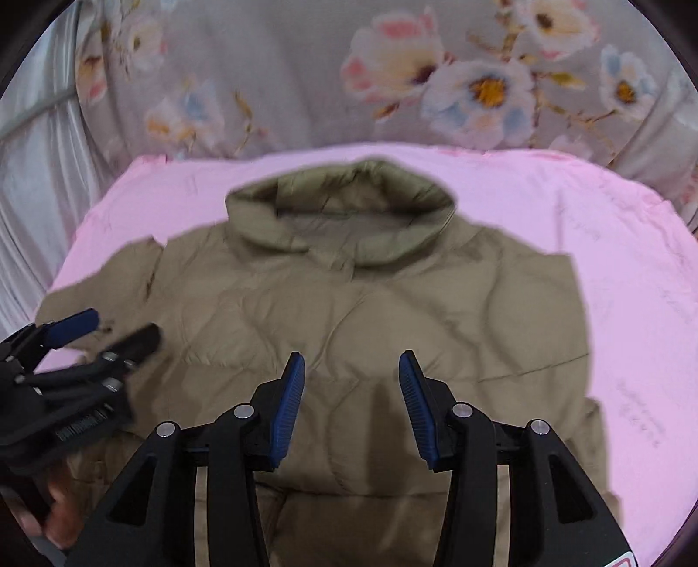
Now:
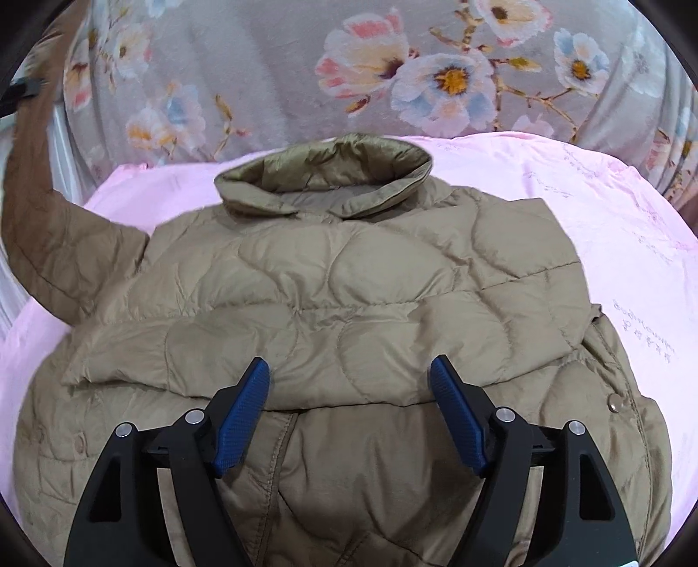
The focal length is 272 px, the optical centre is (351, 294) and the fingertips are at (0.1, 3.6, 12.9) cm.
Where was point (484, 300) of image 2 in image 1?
[479, 394]
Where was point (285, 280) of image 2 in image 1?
[284, 347]
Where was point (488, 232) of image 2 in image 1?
[502, 308]
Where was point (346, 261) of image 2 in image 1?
[347, 331]
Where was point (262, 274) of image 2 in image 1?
[262, 337]
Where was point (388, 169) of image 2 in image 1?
[408, 205]
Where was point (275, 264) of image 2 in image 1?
[277, 327]
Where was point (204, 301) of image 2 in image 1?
[204, 354]
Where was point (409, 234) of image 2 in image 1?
[418, 304]
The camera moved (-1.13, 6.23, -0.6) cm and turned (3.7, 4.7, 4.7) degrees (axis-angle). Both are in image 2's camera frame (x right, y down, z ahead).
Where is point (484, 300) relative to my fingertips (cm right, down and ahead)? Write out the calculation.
In image 1: (479, 394)
Lens distortion: too large to triangulate
Depth ≈ 15.7 cm
Right of the camera ≈ 8.4 cm
Down from the camera ≈ 0.4 cm
From the fingertips = (right, down, depth) - fingertips = (8.4, 0.4, 15.7) - (0.1, 3.6, 12.9) = (8.3, -3.2, 2.8) cm
If I closed now, would that point be between the fingertips? no
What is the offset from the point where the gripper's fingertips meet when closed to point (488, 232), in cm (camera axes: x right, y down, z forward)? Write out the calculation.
In image 1: (502, 308)
Lens distortion: too large to triangulate
Depth ≈ 19.1 cm
Right of the camera ≈ 10.8 cm
Down from the camera ≈ -4.9 cm
From the fingertips = (right, down, depth) - fingertips = (10.8, -4.9, 19.1) - (0.1, 3.6, 12.9) = (10.7, -8.5, 6.2) cm
If I closed now, would that point be between the fingertips? no
